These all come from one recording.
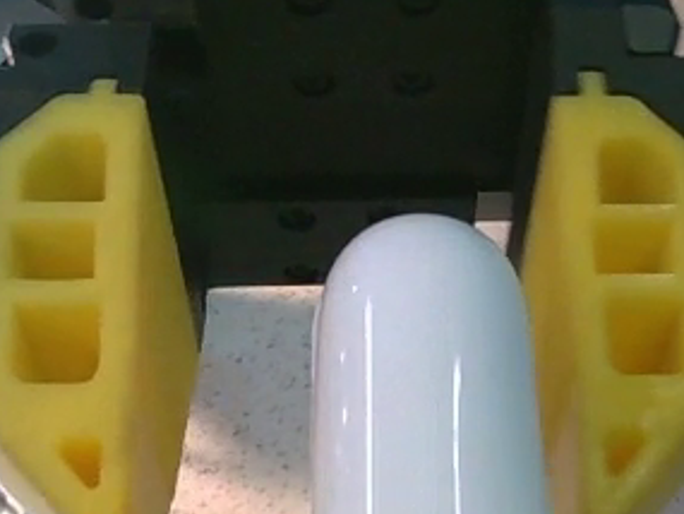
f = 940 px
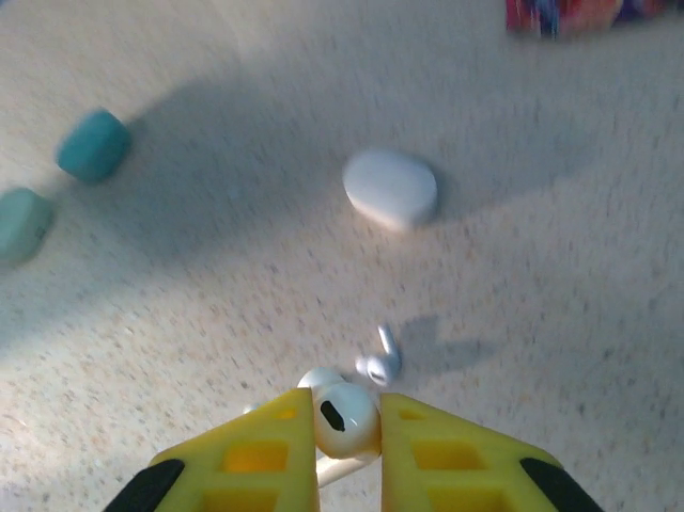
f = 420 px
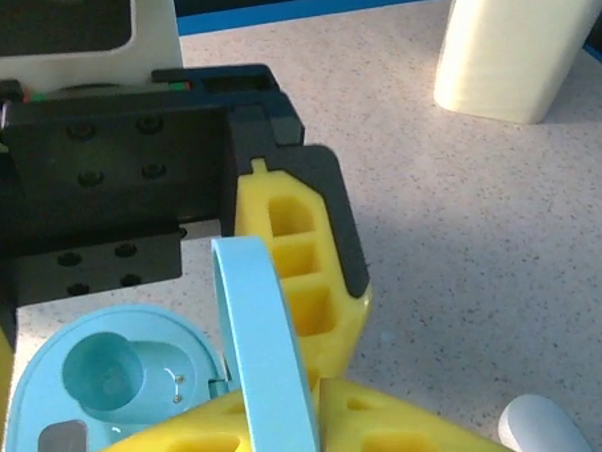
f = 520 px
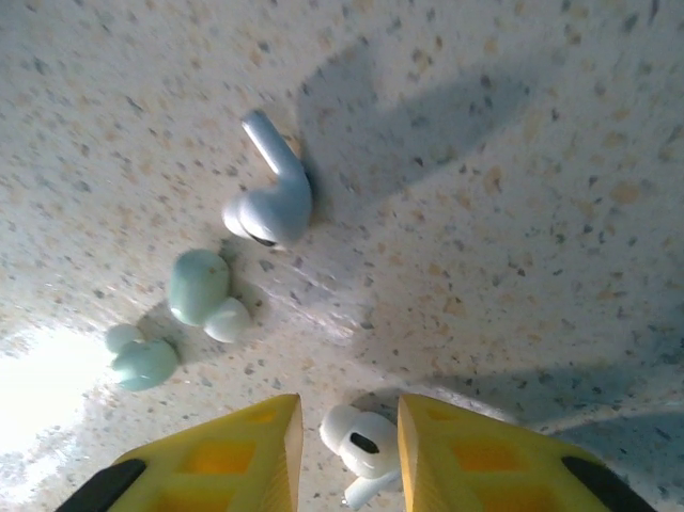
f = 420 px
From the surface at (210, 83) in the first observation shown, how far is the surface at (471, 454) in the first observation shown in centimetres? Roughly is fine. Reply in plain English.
The distance of the surface at (210, 83) in the first observation shown from the surface at (471, 454) in the first observation shown is about 9 cm.

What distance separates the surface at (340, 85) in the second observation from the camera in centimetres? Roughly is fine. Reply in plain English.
The camera is separated from the surface at (340, 85) in the second observation by 32 cm.

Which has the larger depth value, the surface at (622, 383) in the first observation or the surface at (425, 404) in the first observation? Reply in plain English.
For the surface at (622, 383) in the first observation versus the surface at (425, 404) in the first observation, the deeper object is the surface at (622, 383) in the first observation.

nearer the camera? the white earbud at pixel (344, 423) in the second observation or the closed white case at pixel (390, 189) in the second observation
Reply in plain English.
Of the white earbud at pixel (344, 423) in the second observation and the closed white case at pixel (390, 189) in the second observation, the one in front from the camera's view is the white earbud.

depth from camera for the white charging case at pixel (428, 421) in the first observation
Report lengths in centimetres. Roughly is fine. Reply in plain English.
The white charging case at pixel (428, 421) in the first observation has a depth from the camera of 8 cm.

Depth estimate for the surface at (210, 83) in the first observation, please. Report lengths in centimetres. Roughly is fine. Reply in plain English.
The camera sees the surface at (210, 83) in the first observation at a depth of 15 cm.

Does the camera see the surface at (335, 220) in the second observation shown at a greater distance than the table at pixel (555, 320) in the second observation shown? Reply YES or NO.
YES

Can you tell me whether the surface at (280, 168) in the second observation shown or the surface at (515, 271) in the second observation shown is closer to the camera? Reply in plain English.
Of the surface at (280, 168) in the second observation shown and the surface at (515, 271) in the second observation shown, the shallower in depth is the surface at (515, 271) in the second observation shown.

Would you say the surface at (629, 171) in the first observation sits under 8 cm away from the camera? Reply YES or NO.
NO

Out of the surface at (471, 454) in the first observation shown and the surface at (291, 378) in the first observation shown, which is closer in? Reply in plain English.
Weighing the surface at (471, 454) in the first observation shown against the surface at (291, 378) in the first observation shown for camera distance, the nearer is the surface at (471, 454) in the first observation shown.

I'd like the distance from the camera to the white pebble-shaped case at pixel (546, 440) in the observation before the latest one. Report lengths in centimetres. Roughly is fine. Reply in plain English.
The estimated depth of the white pebble-shaped case at pixel (546, 440) in the observation before the latest one from the camera is 31 cm.

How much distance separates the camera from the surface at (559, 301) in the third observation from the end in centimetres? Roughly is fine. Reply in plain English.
By my estimate, the surface at (559, 301) in the third observation from the end is 23 cm from the camera.

